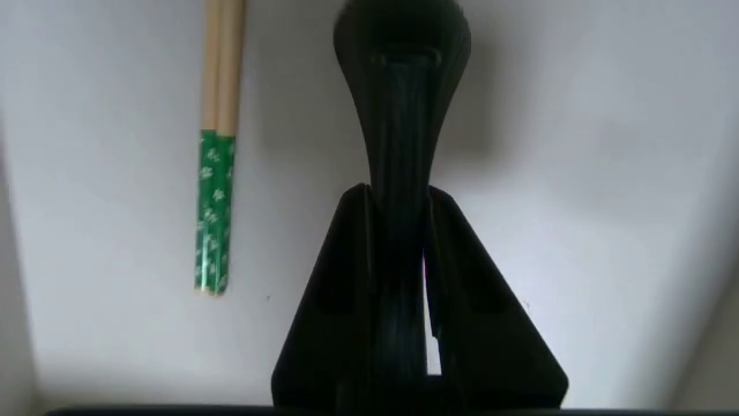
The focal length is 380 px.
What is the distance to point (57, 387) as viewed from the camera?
0.204 m

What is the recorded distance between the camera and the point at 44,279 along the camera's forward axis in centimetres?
18.5

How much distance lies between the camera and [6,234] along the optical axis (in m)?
0.176

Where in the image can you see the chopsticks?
[217, 150]

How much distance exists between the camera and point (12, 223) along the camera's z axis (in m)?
0.177

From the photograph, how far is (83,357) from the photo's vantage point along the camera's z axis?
7.71 inches

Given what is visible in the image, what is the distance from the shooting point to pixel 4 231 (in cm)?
17.6
